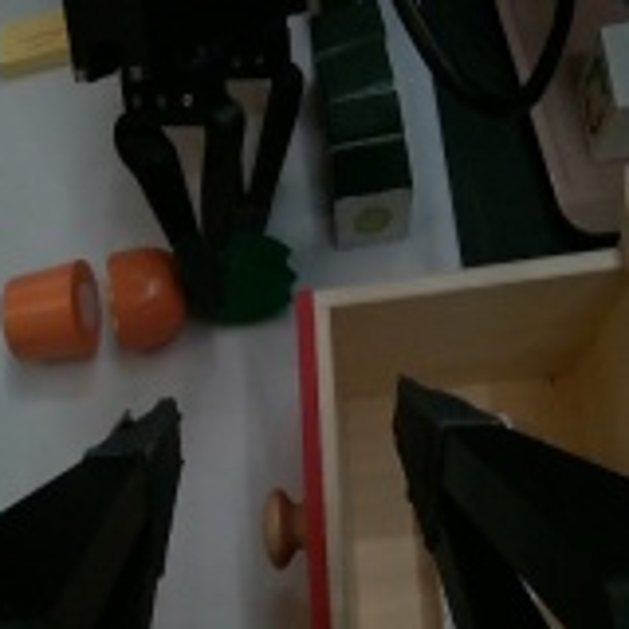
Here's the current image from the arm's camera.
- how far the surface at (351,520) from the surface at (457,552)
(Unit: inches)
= 6.7
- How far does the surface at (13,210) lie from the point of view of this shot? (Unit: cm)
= 35.7
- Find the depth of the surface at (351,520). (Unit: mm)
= 286
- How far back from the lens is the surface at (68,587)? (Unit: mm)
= 75
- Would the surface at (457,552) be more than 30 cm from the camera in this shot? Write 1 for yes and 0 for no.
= 0
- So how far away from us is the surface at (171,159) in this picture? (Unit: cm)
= 26.1
